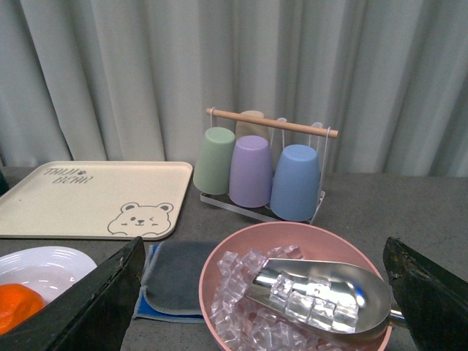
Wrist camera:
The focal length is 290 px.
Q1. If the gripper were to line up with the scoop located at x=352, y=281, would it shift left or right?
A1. Right.

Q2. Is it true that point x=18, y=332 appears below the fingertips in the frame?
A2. Yes.

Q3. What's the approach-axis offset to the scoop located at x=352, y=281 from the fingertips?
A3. 13.7cm.

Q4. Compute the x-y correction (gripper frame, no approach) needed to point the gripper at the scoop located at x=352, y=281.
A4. Right: 11.7cm, then down: 18.0cm.

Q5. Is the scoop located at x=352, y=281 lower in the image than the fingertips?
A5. Yes.

